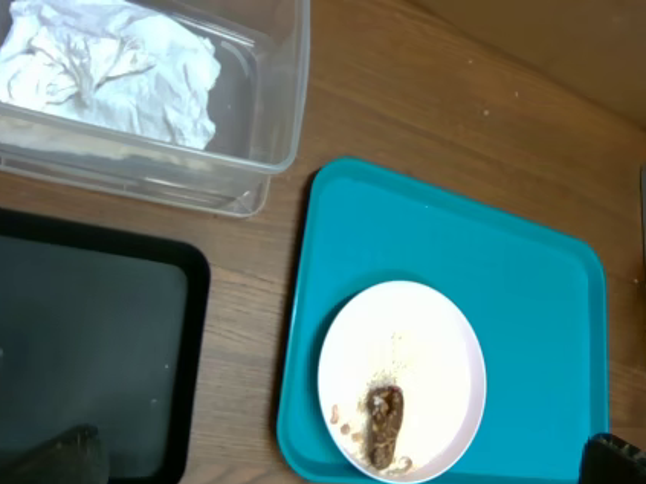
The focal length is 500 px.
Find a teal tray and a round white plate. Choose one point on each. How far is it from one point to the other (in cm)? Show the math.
Teal tray: at (396, 229), depth ≈ 51.5 cm
Round white plate: at (399, 342), depth ≈ 48.1 cm
Difference in the image plane ≈ 11.2 cm
Depth difference = 51.5 - 48.1 = 3.4 cm
Distance = √(difference in the image plane² + depth difference²) = √(11.2² + 3.4²) = 11.7 cm
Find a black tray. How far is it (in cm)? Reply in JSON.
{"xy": [29, 313], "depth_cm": 35.6}
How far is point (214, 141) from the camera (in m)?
0.442
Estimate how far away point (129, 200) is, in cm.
40.2
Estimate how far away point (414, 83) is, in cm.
56.9
